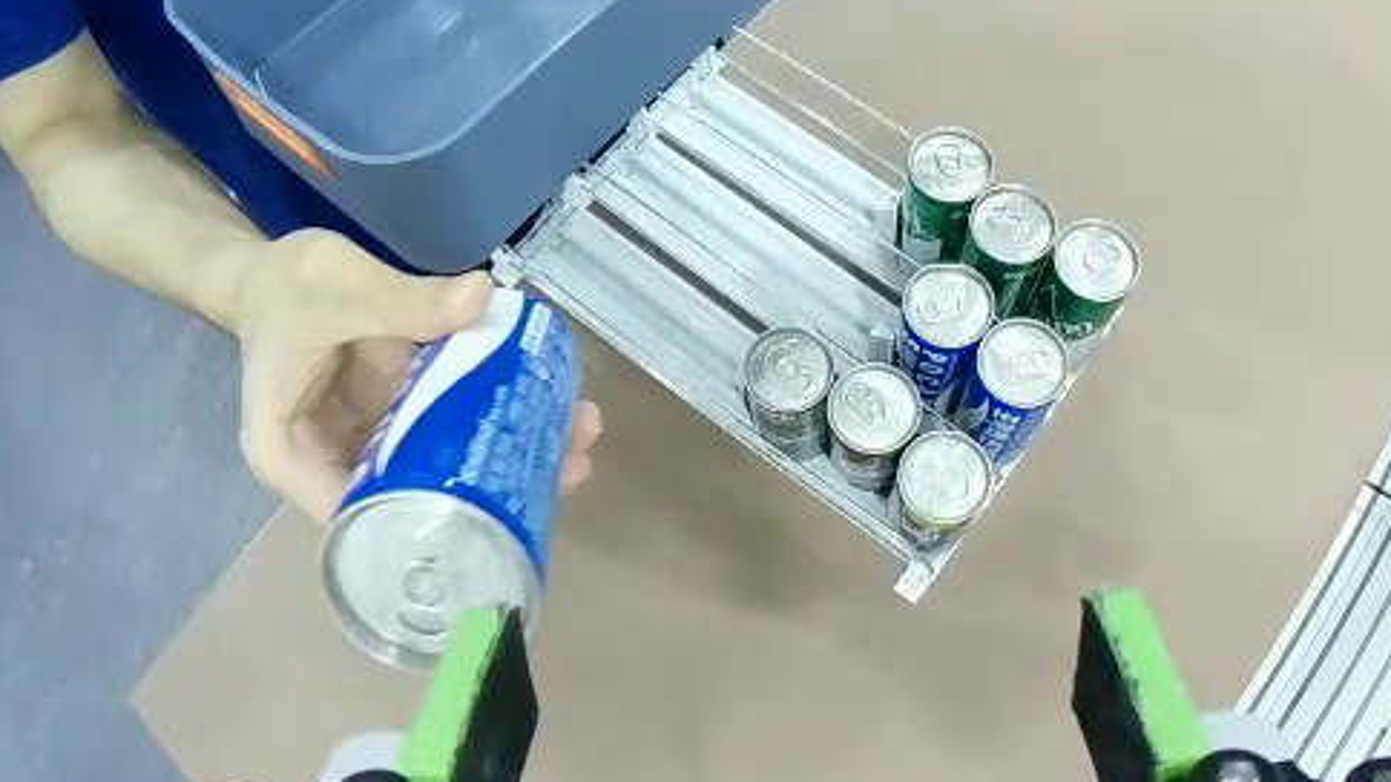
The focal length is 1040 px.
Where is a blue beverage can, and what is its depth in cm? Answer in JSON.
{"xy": [1015, 386], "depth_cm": 55.1}
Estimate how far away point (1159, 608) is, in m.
0.638
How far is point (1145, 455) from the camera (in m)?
0.679
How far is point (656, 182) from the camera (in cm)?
76.0
